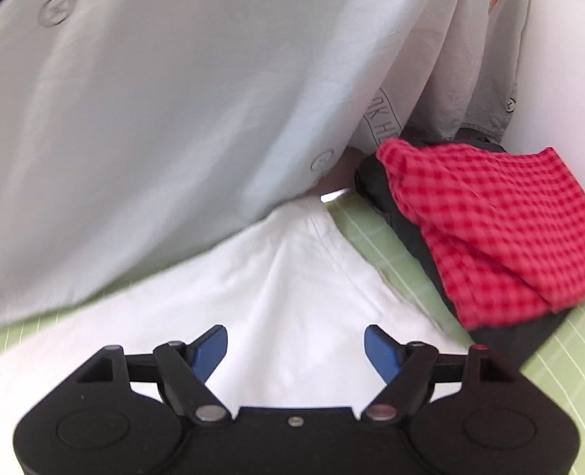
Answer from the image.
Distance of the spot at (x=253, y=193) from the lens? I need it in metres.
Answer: About 0.266 m.
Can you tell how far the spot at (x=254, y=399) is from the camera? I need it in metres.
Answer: Roughly 0.193 m from the viewpoint.
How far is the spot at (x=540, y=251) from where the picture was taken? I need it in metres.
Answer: About 0.182 m.
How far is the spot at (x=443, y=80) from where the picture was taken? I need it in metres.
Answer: That's 0.270 m.
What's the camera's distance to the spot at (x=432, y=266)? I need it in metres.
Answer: 0.250 m or so.
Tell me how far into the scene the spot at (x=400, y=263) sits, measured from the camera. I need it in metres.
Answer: I'd estimate 0.284 m.
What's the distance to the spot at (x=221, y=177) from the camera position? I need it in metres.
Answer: Around 0.255 m.
